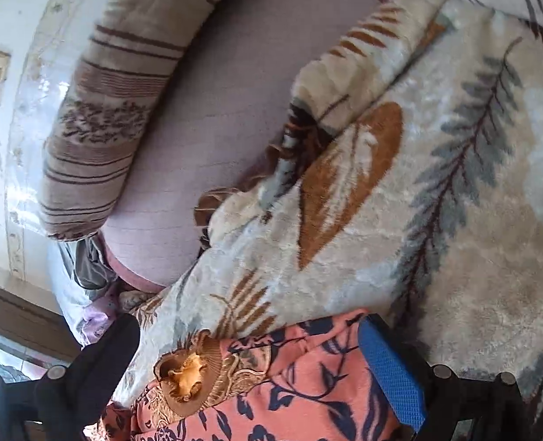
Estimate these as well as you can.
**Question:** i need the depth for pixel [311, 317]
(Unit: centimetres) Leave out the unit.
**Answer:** 20.6

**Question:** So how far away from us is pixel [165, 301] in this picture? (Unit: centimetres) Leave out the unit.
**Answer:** 46.0

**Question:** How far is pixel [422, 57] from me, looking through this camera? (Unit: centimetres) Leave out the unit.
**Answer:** 20.5

